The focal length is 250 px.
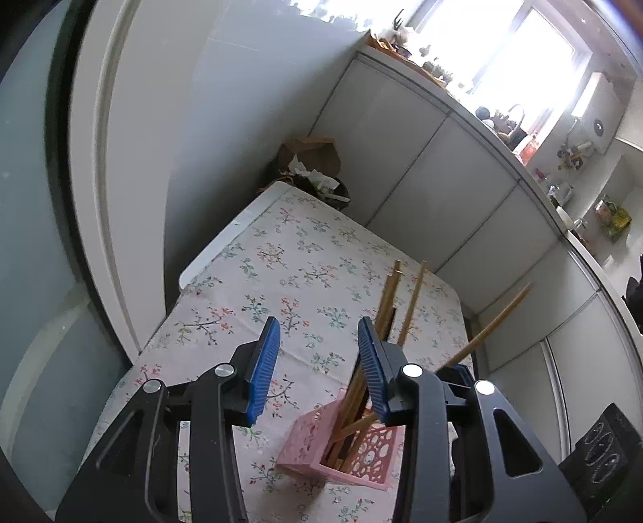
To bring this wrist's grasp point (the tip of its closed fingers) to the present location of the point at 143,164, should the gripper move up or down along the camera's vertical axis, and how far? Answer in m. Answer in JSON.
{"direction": "up", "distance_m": 0.090}

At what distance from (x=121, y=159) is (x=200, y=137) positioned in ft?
0.971

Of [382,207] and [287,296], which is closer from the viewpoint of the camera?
[287,296]

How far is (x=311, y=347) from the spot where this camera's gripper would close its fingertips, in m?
0.216

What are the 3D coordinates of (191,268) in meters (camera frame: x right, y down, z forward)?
(-0.185, 0.007, 0.320)

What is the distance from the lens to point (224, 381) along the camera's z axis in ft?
0.251

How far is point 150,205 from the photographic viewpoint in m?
0.135

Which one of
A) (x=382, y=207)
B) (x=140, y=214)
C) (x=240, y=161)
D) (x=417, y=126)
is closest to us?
(x=140, y=214)

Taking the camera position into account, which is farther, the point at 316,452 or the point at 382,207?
the point at 382,207

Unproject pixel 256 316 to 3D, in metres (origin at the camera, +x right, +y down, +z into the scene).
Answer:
(-0.086, 0.070, 0.319)

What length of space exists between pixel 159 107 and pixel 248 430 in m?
0.289

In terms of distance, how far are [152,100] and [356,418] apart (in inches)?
9.96

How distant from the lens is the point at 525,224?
31.84 inches

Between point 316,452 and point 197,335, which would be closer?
point 316,452

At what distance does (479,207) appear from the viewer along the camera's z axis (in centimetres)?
85.1

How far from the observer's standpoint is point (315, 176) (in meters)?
0.672

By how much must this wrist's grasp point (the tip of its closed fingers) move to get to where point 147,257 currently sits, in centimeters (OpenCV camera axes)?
(-13.8, -4.0, 3.2)

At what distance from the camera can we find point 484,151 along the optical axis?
0.718 m

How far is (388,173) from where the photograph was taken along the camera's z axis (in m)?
0.894

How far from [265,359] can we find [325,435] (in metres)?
0.117

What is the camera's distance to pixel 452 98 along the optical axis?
64.1 centimetres

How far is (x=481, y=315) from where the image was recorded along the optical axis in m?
1.133

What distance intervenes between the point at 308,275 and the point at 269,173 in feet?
1.541

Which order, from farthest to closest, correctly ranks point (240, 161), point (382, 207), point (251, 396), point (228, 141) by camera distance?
point (382, 207) → point (240, 161) → point (228, 141) → point (251, 396)

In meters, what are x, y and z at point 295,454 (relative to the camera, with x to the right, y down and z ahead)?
(-0.024, 0.175, 0.177)

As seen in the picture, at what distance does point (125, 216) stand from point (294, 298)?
0.282 m

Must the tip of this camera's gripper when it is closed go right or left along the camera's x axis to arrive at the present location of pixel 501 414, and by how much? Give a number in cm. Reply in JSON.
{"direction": "right", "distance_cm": 5.8}
